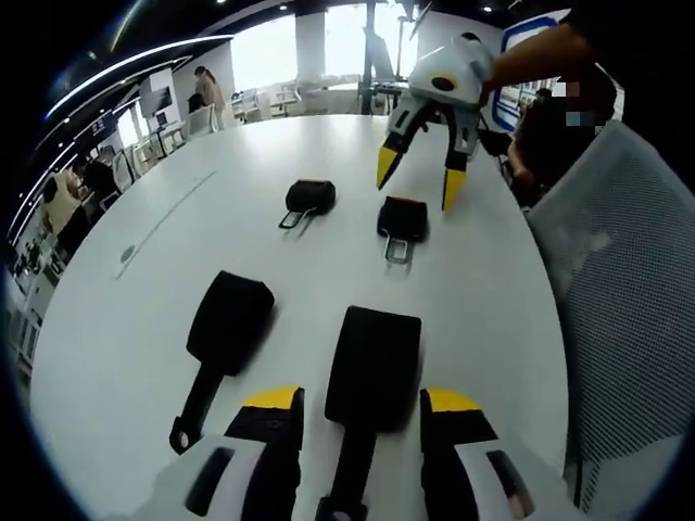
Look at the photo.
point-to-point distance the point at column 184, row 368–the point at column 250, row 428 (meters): 0.132
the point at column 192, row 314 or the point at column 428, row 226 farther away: point at column 428, row 226
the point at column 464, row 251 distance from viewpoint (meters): 0.219
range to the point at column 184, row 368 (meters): 0.143
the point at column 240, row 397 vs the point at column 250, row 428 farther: point at column 240, row 397
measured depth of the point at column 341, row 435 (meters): 0.123
